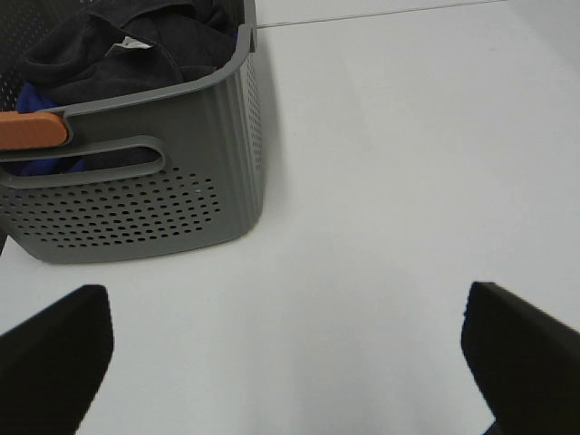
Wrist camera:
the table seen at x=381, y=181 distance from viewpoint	47.7 cm
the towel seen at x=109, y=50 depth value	43.3 cm
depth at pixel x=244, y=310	39.1 cm
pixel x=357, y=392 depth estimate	34.1 cm
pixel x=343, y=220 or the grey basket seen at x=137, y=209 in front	the grey basket seen at x=137, y=209
